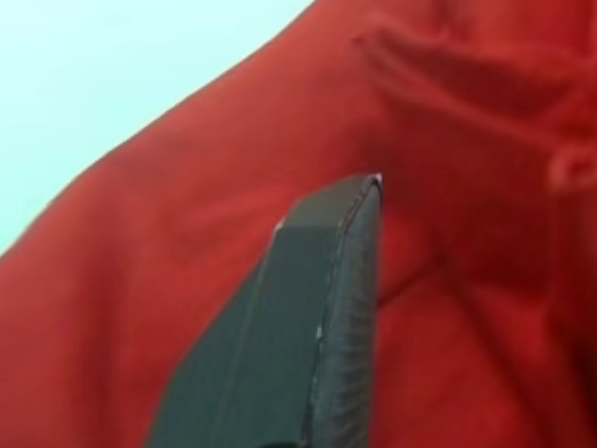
Q1. Find the depth of the surface at 573,219. I need it in mm.
A1. 99 millimeters

Q2. Report the depth value at the surface at 342,13. I need it in mm.
A2. 166 millimeters

Q3. Can you tell me which is farther away, the surface at 187,145 or the surface at 376,183?
A3. the surface at 187,145

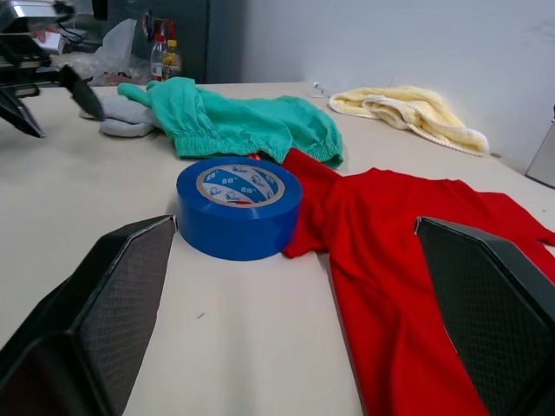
Q4. Find the depth of the surface at 4,68. I need it in mm.
A4. 318 millimeters

Q5. Report the depth value at the surface at 299,260. I need it in mm.
A5. 300 millimeters

Q6. Can you tell me which is farther away, the surface at 532,32 or the surface at 98,254?
A6. the surface at 532,32

